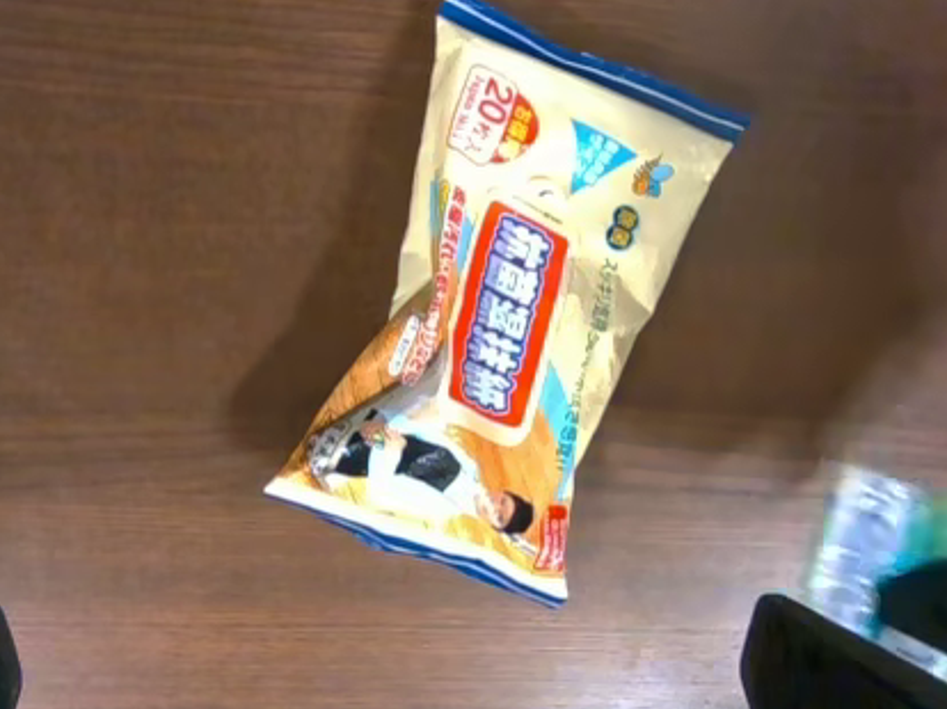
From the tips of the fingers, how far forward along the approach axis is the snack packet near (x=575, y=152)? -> 243 mm
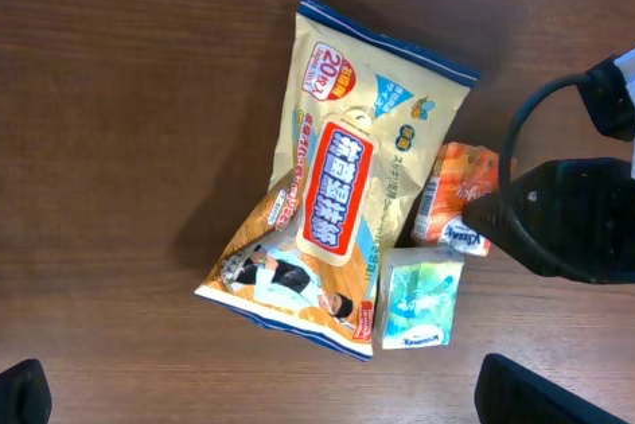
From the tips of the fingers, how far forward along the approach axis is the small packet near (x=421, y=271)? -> 185 mm
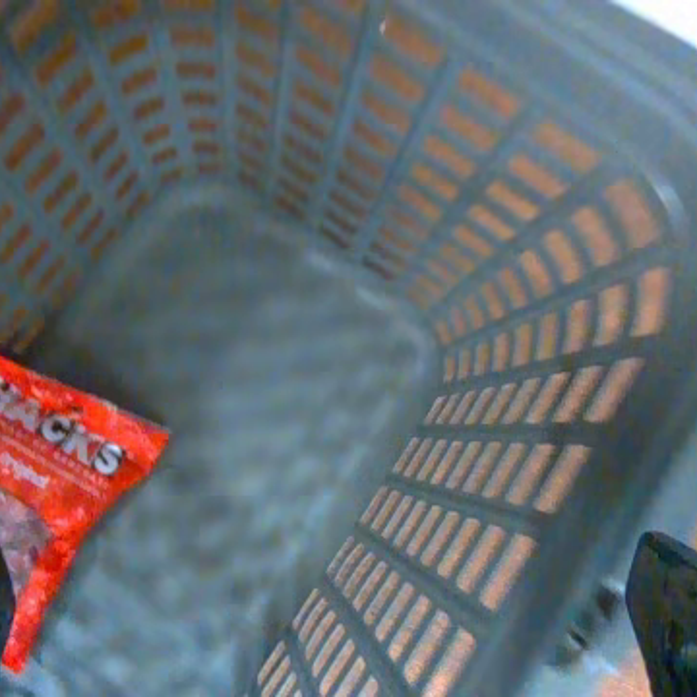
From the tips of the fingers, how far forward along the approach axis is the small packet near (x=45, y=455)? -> 224 mm
